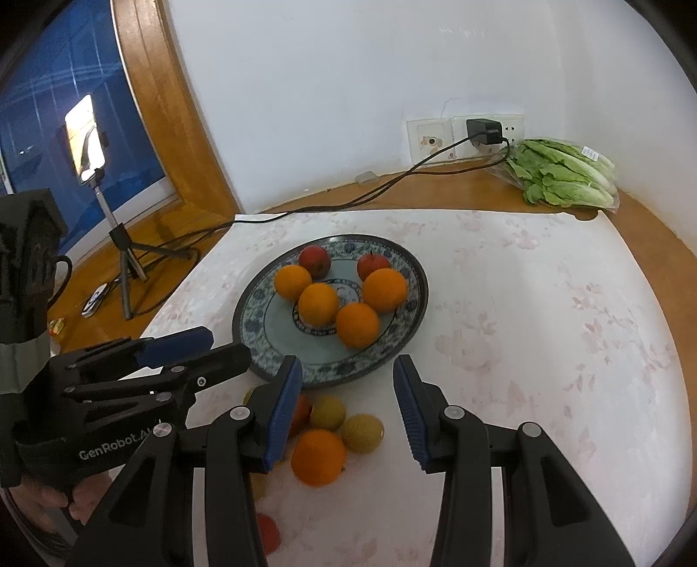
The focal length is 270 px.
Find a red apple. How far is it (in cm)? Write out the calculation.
Location: (316, 261)
Endpoints: (304, 248), (327, 272)
Apparent span = √((327 − 304)² + (272 − 248)²) = 33 px
Actual span ≈ 3.3 cm
Distance from the camera = focal length × actual span / apparent span = 270 × 3.3 / 33 = 27.0 cm
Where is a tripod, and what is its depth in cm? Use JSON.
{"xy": [126, 254], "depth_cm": 33.6}
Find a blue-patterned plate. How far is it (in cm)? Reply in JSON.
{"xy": [267, 323], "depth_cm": 23.9}
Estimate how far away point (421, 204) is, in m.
0.352
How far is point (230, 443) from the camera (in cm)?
6.1
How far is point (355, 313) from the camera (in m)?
0.188
